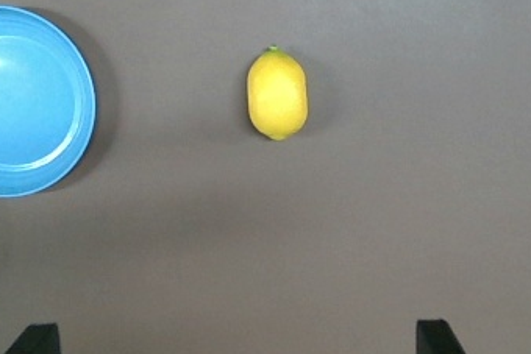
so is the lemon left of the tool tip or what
No.
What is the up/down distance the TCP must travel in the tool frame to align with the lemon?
Up: 3.6 cm.
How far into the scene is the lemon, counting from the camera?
About 57.6 cm.
